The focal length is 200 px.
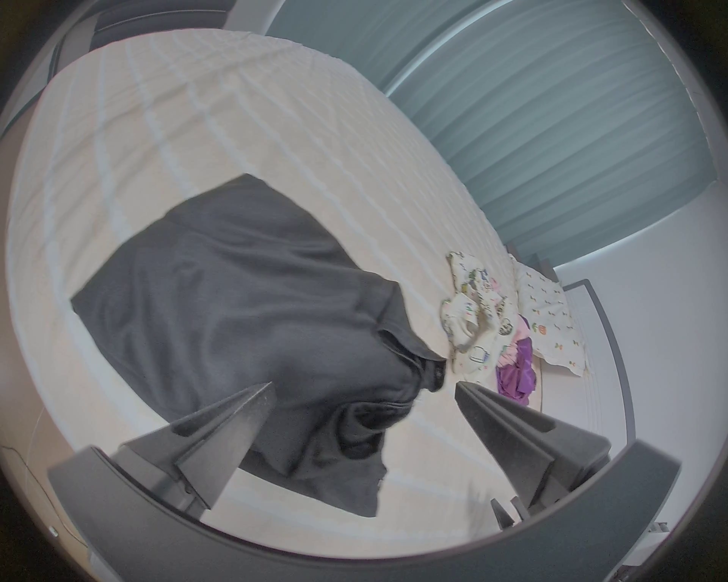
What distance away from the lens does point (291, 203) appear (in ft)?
0.529

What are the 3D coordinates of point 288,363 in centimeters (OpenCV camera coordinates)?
(-5.4, 5.2, 13.1)

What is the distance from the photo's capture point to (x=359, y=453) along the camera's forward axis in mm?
151

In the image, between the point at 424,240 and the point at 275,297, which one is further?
the point at 424,240

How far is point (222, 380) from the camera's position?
4.09 inches

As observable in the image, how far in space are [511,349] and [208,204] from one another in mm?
592

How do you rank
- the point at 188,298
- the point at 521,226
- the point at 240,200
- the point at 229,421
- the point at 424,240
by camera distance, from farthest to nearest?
the point at 521,226 > the point at 424,240 > the point at 240,200 > the point at 188,298 > the point at 229,421

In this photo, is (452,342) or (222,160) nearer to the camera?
(222,160)

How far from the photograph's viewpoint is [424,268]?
0.341 m

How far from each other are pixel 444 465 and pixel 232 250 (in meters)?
0.380

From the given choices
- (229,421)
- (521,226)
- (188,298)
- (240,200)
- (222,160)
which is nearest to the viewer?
(229,421)

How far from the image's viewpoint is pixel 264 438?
0.115 meters

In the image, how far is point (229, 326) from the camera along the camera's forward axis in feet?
0.385

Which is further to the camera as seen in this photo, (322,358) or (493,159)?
(493,159)

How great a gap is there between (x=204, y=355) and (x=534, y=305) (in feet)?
3.740

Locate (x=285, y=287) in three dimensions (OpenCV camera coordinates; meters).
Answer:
(-0.061, -0.003, 0.148)

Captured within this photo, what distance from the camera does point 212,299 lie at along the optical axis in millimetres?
118

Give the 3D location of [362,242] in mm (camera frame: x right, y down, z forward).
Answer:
(-2, -67, 265)

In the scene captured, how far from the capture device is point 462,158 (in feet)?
3.631

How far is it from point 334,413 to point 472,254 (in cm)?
58.8

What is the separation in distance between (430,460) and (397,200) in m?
0.445

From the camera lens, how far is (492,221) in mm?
1286

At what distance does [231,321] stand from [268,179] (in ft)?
0.589
